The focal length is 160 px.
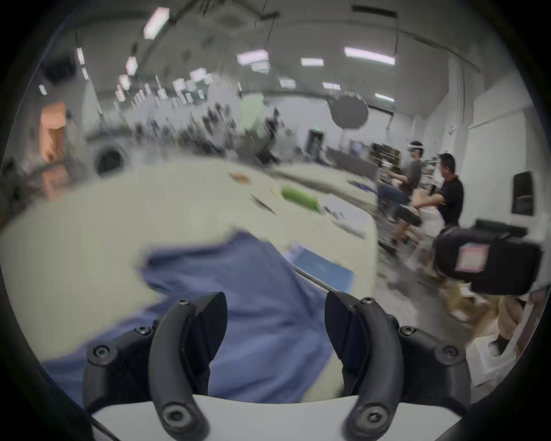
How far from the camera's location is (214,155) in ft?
14.572

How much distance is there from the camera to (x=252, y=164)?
4076mm

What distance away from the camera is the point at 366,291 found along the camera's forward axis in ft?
0.913

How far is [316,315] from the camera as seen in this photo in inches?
8.43

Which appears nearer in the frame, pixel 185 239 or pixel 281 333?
pixel 281 333

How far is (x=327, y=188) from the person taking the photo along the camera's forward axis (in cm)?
144.9

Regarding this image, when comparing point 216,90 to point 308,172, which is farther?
point 216,90

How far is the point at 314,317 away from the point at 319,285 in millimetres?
79

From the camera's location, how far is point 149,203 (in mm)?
415

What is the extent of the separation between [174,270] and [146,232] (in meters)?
0.163

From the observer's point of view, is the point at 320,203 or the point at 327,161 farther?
the point at 327,161

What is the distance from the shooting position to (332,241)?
413 mm

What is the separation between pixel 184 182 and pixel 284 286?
1.958ft

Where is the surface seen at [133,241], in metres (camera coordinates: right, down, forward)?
(-0.324, 0.046, 0.273)

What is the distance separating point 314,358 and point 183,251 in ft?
0.925

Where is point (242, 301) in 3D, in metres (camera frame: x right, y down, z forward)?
(-0.050, 0.120, 0.220)

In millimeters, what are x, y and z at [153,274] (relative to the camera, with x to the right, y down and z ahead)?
(-211, 92, 219)

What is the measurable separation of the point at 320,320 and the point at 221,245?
0.216 meters

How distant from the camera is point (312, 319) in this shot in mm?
209

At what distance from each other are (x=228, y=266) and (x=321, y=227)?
1.017 ft

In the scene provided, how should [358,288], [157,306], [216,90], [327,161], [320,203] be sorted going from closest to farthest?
[157,306] → [358,288] → [320,203] → [327,161] → [216,90]

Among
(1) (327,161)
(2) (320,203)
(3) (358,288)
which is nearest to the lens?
(3) (358,288)

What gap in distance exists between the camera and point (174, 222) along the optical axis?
0.366 metres
